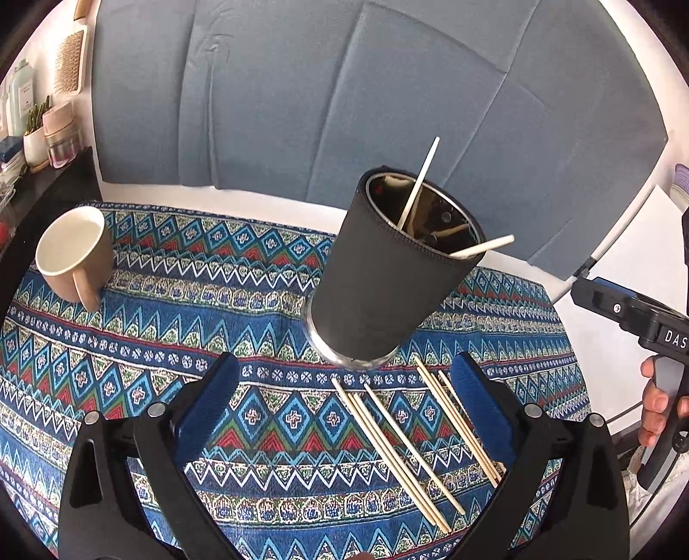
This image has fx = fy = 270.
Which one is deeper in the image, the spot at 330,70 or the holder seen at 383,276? spot at 330,70
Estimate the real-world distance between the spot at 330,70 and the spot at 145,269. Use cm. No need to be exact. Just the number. 32
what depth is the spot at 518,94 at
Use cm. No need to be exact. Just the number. 24
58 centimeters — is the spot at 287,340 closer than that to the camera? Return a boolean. True
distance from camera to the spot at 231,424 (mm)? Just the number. 189
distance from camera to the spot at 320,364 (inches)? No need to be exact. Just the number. 10
